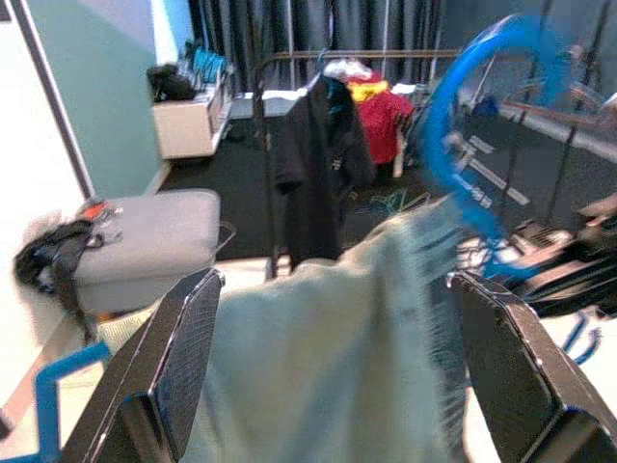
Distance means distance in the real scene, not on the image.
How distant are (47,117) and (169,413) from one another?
4.881 feet

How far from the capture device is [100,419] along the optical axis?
63mm

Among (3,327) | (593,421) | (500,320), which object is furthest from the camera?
(3,327)

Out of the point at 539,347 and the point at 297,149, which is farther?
the point at 297,149

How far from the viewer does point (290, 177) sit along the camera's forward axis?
103.2cm

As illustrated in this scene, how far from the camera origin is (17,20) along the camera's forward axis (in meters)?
1.16

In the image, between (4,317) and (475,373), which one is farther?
(4,317)

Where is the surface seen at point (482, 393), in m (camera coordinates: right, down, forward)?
(0.040, 0.038, 0.090)

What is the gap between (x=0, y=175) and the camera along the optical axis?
1.05 m

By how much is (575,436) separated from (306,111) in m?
1.05

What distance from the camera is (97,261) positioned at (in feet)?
3.64

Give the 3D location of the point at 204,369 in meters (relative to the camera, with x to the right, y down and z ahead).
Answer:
(-0.026, 0.034, 0.094)

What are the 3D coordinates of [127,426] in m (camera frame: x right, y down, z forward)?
(-0.031, 0.033, 0.065)

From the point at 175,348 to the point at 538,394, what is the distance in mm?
68

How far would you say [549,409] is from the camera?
67 mm

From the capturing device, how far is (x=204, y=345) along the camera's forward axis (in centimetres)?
9.5

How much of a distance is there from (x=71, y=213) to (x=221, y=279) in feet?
4.79

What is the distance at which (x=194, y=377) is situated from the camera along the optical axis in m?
0.09

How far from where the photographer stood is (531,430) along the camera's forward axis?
71 mm

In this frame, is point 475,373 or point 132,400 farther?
point 475,373

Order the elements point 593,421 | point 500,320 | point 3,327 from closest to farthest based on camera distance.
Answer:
point 593,421
point 500,320
point 3,327

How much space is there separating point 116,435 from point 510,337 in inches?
2.96
